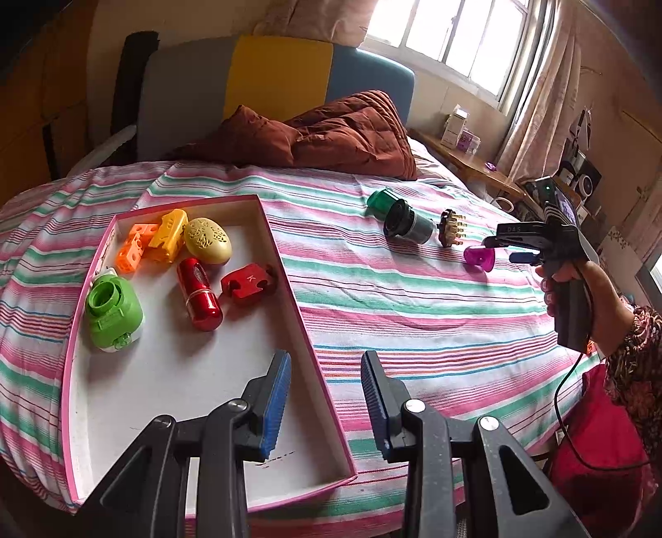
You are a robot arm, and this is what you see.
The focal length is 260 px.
Question: does the spot at pixel <169, 384> sit closer to the lens than the spot at pixel <366, 296> does
Write 1 for yes and 0 for no.
Answer: 1

Question: does the spot at pixel <173, 110> sit closer to the lens than the spot at pixel <482, 152> does
Write 1 for yes and 0 for no.
Answer: 1

Question: does the spot at pixel <529, 312> sit closer to the lens than the spot at pixel <469, 127> does
Write 1 for yes and 0 for no.
Answer: 1

Question: how far away is the spot at pixel <362, 402> from the camera in this shot
I need it in cm.
Answer: Around 17.6 centimetres.

Question: How far does the spot at pixel <529, 312> sit from the spot at pixel <362, 402>? I need it in cm.
Answer: ~34.3 centimetres

